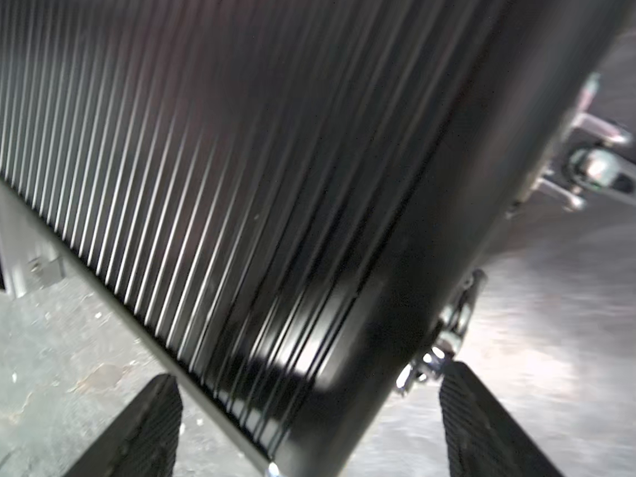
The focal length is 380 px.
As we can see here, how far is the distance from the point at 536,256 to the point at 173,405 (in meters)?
0.113

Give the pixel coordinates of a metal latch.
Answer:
[441,346]

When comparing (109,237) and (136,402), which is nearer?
(136,402)

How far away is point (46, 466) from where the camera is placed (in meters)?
0.350

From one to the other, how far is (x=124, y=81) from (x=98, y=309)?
19.1 centimetres

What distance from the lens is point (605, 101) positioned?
0.335 ft

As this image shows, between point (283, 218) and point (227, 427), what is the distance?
2.33 inches

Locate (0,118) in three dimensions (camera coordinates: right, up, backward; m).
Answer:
(-0.131, 0.046, -0.144)

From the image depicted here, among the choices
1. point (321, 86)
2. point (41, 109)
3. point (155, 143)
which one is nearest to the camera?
point (321, 86)

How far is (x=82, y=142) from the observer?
0.121 metres

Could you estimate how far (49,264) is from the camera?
247mm

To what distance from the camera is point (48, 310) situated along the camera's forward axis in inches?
11.24

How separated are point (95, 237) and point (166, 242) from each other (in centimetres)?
3.7

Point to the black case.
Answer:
(238,127)

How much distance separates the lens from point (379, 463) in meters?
0.170

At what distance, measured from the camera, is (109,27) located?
10.3 cm

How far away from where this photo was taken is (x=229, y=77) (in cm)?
8.8

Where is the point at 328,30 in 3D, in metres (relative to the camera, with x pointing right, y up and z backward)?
(0.002, 0.041, -0.075)

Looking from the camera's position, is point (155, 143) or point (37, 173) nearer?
point (155, 143)
